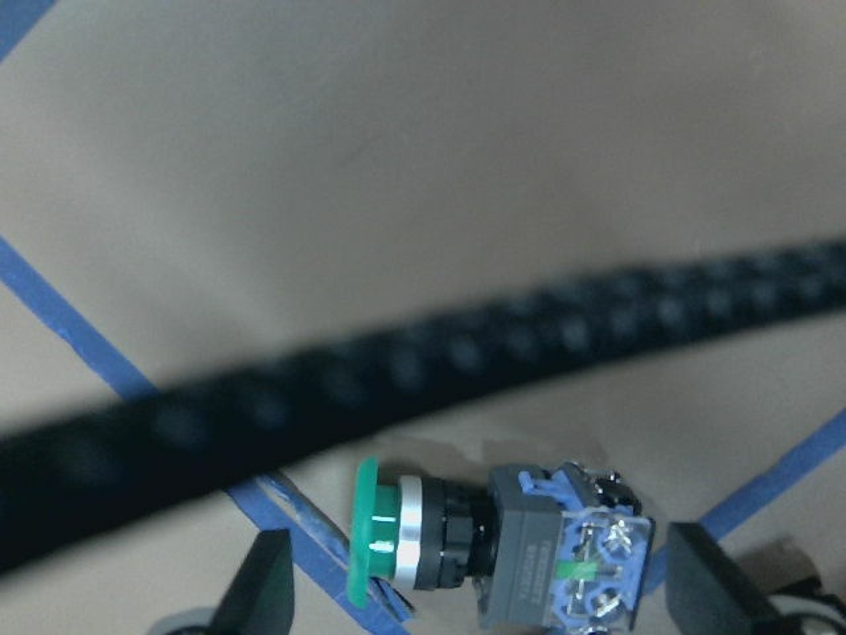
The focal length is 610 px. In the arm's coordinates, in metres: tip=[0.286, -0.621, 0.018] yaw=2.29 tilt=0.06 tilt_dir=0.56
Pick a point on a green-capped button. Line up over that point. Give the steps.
Green-capped button: at (495, 557)
Spot straight below the gripper: (473, 534)
Offset right in the picture ≈ 0.005 m
Offset up in the picture ≈ -0.006 m
Picture right, in the arm's axes = (cos(yaw), sin(yaw)) = (cos(2.29), sin(2.29)) = (-0.659, 0.752)
Picture up, in the arm's axes = (-sin(yaw), cos(yaw)) = (-0.752, -0.659)
Move = offset right · picture right + offset up · picture up = 0.005 · (-0.659, 0.752) + (-0.006) · (-0.752, -0.659) = (0.001, 0.008) m
Goal = tip + move = (0.286, -0.621) + (0.001, 0.008) = (0.287, -0.613) m
Length of the move = √(0.001² + 0.008²) = 0.008 m
Already lined up (within 0.02 m)? 0.008 < 0.02, so yes
